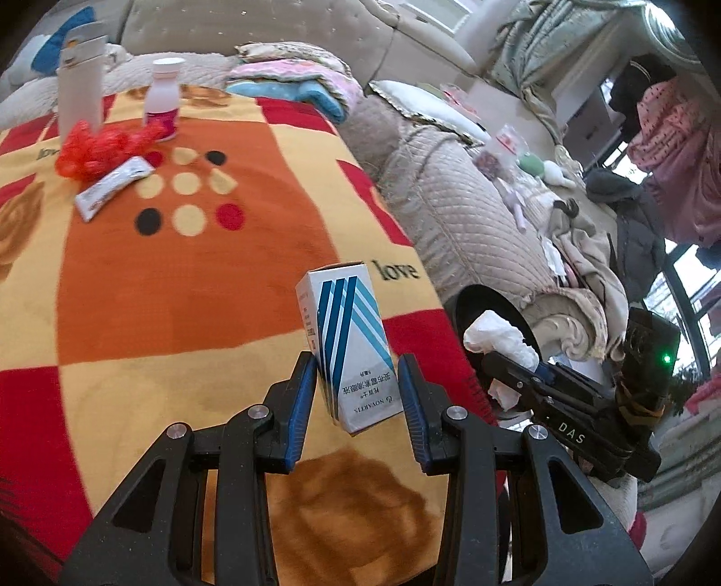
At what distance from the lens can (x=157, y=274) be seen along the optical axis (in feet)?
0.559

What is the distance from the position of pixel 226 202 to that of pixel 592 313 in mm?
799

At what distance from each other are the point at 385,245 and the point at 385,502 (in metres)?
0.247

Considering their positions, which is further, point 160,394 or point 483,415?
point 483,415

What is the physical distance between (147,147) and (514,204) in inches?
42.72

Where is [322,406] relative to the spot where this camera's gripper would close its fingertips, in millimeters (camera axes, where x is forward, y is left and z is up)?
(44, 23, -40)

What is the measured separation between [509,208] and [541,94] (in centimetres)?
109.2

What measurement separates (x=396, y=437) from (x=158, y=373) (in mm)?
170

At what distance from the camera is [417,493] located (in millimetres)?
163

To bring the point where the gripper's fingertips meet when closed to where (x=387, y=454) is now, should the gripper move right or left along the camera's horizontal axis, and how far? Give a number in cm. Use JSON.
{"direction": "right", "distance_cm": 2.2}

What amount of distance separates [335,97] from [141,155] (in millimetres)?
777

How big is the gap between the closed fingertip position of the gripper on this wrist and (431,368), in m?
0.128

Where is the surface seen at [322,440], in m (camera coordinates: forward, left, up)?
(0.161, 0.022, -0.094)

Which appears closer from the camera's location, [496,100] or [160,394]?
[160,394]

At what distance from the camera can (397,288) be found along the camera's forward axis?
0.272 meters

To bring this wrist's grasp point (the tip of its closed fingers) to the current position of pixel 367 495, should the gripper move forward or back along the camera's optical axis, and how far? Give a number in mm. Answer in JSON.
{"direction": "forward", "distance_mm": 20}

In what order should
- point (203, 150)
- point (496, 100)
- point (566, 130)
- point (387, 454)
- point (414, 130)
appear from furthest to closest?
point (566, 130), point (496, 100), point (414, 130), point (203, 150), point (387, 454)

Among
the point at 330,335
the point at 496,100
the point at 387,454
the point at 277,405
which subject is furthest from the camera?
the point at 496,100

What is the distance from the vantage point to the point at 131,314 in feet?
0.481

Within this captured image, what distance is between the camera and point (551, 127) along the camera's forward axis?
1.120 meters

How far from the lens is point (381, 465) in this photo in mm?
167

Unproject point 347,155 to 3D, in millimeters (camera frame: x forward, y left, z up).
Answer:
(396, 15, 218)

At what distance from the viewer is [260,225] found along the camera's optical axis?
236 mm

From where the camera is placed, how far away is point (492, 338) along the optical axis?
19.6cm

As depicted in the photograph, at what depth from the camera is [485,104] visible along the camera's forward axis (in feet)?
4.574

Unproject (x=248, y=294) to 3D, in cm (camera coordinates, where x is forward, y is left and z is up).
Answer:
(19.7, 8.2, 0.0)

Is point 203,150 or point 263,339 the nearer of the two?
point 263,339
